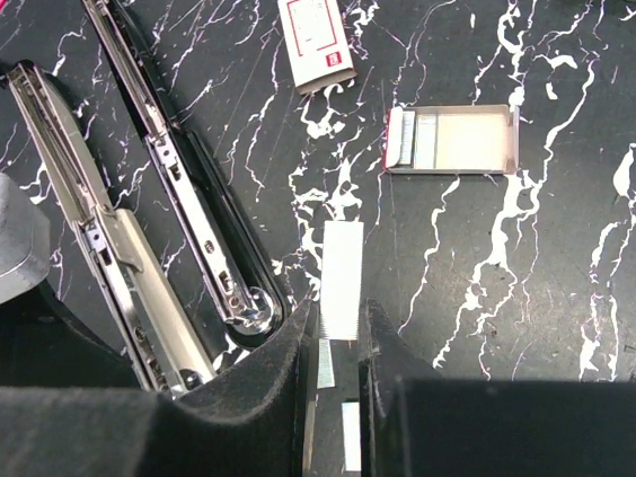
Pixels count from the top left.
Q1. Depth reading at the staples seen at column 342, row 276?
A1. 15.2 cm.

Q2. Give the depth of the surface at column 484, row 159 relative to the camera.
A2. 27.4 cm.

Q3. Tell me the distance from the camera to the surface at column 2, row 157.
A3. 39.4 cm.

Q4. Are the camera and the surface at column 601, row 229 less than 10 cm apart?
A4. No.

